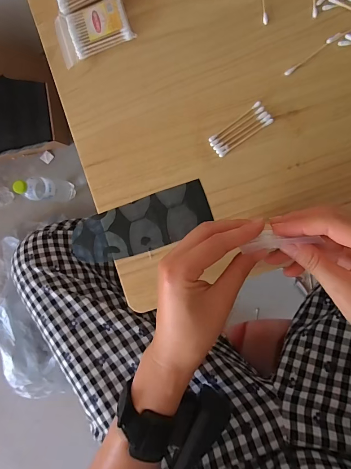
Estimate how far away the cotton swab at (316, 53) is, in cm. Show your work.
Opposite edges: (284, 75), (343, 33)
Physical span ≈ 8.0 cm
Span in pixels = √((343 - 284)² + (75 - 33)²) = 72 px
Focal length ≈ 290 px
Depth = focal length × physical span / span in pixels = 290 × 8.0 / 72 = 32.2 cm
